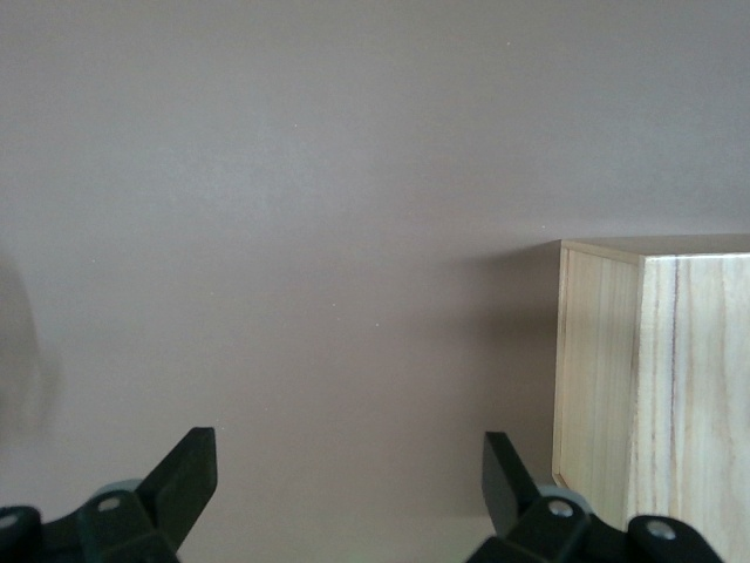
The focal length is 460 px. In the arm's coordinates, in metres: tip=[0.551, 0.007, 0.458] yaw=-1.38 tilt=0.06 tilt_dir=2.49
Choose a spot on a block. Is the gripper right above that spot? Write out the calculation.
Block: pixel (652, 389)
Going straight down, the gripper lands at: (386, 288)
Gap right in the picture ≈ 0.252 m
Gap up in the picture ≈ -0.072 m
Picture right, in the arm's axes = (cos(yaw), sin(yaw)) = (cos(-1.38), sin(-1.38)) = (0.190, -0.982)
Picture up, in the arm's axes = (-sin(yaw), cos(yaw)) = (0.982, 0.190)
Move = gap right × picture right + gap up × picture up = 0.252 × (0.190, -0.982) + (-0.072) × (0.982, 0.190) = (-0.023, -0.261) m
Goal = tip + move = (0.551, 0.007) + (-0.023, -0.261) = (0.528, -0.254) m
Distance to move = √((-0.023)² + (-0.261)²) = 0.262 m
Lined up (within 0.02 m)? 0.262 ≥ 0.02, so no
